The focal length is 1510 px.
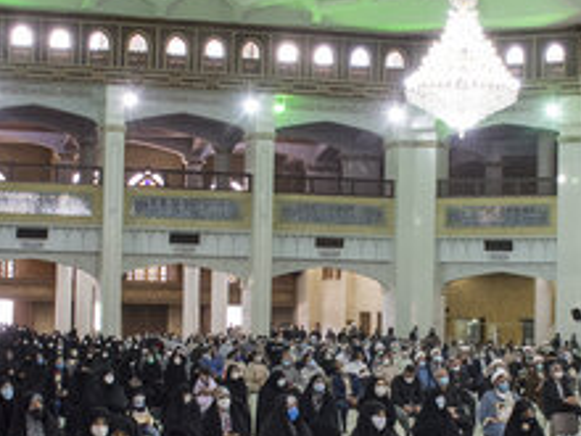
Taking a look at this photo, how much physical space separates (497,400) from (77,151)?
89.0 ft

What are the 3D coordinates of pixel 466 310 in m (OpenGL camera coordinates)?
(4.61, -2.42, -39.30)

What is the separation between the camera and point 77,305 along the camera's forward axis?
39.9m

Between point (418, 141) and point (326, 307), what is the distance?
867 centimetres

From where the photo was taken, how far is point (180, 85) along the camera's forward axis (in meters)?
33.9

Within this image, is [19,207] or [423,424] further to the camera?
[19,207]

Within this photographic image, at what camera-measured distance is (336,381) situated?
18.6 meters

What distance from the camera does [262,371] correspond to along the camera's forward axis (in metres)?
22.3

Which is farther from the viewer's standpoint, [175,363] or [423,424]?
[175,363]

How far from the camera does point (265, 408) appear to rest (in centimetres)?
1474

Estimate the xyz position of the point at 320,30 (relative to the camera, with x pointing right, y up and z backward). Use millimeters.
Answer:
(700, 4215, -34464)

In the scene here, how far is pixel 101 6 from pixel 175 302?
36.3 ft

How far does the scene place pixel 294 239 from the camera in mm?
34305

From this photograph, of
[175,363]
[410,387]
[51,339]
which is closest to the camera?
[410,387]

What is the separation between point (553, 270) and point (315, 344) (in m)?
8.64

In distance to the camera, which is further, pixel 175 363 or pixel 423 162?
pixel 423 162

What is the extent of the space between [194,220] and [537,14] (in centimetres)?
878

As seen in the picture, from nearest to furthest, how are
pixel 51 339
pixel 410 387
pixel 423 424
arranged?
1. pixel 423 424
2. pixel 410 387
3. pixel 51 339

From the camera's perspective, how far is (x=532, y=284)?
127 feet

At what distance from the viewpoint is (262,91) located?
112 ft

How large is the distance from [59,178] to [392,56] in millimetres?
10297

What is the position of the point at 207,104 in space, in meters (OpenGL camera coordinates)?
(-1.85, 2.52, -34.12)

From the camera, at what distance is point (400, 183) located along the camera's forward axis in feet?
113
